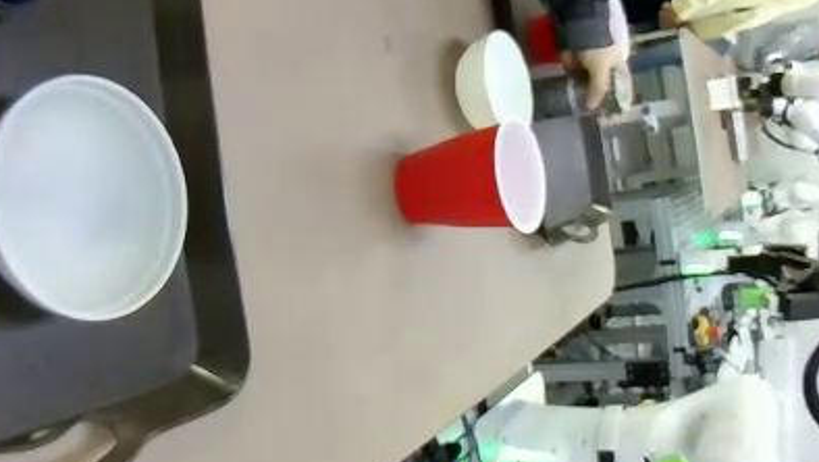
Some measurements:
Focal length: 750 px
- From the gripper camera's point of view, where exactly is the red cup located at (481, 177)? Please answer with x, y, z in m using the axes x right, y down, z forward.
= (0.077, -0.026, 0.620)
